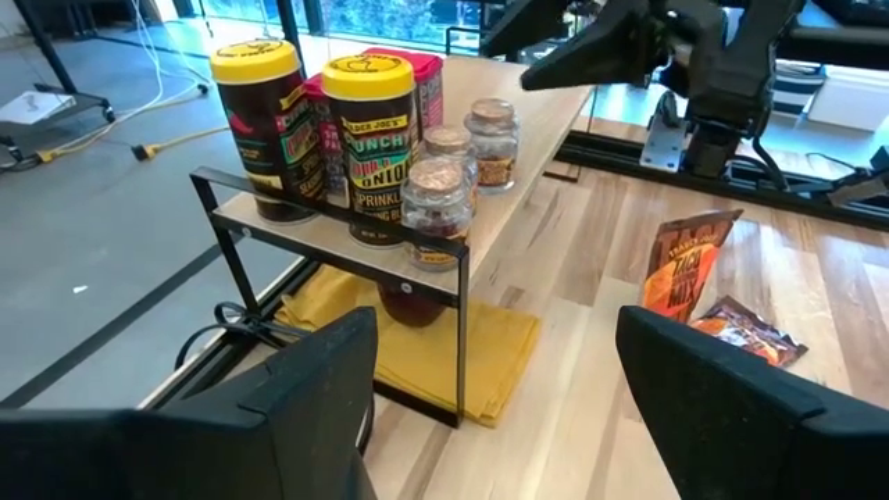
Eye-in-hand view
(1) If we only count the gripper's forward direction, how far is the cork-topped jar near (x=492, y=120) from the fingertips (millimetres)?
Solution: Roughly 226 mm.
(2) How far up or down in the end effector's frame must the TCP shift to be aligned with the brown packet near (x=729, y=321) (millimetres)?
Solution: Down: 148 mm.
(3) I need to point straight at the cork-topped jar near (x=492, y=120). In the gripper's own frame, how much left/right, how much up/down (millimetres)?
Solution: Right: 19 mm and up: 37 mm.
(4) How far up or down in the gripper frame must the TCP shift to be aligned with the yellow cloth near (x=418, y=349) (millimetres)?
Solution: Down: 161 mm.
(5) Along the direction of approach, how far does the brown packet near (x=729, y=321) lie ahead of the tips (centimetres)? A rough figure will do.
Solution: Roughly 28 cm.
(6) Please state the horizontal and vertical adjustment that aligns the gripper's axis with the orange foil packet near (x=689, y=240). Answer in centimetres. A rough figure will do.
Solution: Right: 19 cm and down: 6 cm.
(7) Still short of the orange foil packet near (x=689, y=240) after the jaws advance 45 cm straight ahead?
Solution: No.
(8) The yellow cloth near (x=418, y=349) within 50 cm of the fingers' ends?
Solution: Yes.
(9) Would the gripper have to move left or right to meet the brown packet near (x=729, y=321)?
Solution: Right.
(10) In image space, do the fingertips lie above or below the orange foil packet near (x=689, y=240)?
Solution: Below.
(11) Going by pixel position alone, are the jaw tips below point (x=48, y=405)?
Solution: No.
